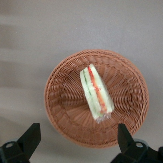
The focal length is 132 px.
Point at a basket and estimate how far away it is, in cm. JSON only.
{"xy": [58, 102], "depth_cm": 41.4}
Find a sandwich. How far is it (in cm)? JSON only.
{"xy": [96, 93], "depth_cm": 31.4}
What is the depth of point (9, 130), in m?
0.472
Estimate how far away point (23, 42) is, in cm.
40.2
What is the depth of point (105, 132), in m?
0.419
